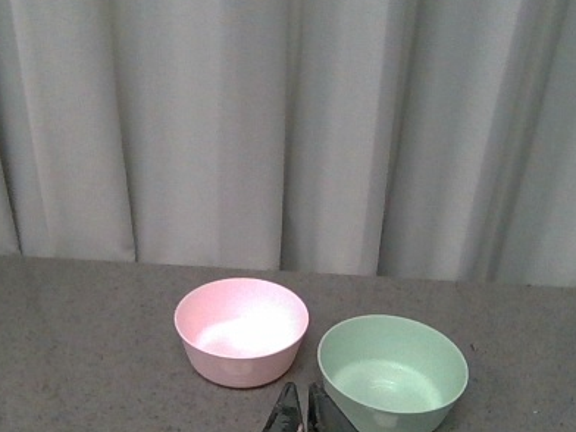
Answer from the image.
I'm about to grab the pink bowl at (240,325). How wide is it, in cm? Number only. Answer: 11.3
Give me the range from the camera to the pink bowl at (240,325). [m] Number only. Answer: 0.575
